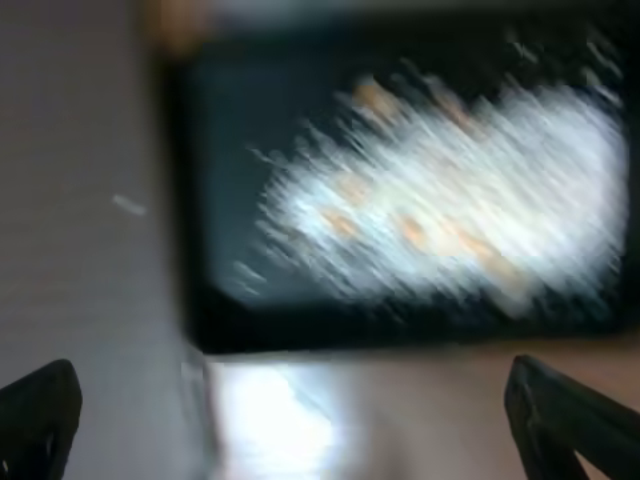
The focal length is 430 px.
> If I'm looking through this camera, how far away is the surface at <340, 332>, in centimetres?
29.0
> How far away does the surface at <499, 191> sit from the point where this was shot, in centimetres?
27.4
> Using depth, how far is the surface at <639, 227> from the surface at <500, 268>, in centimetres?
8.0
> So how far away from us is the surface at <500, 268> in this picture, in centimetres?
28.0
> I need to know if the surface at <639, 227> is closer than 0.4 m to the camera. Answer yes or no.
yes
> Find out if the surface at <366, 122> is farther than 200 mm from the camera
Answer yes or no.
yes
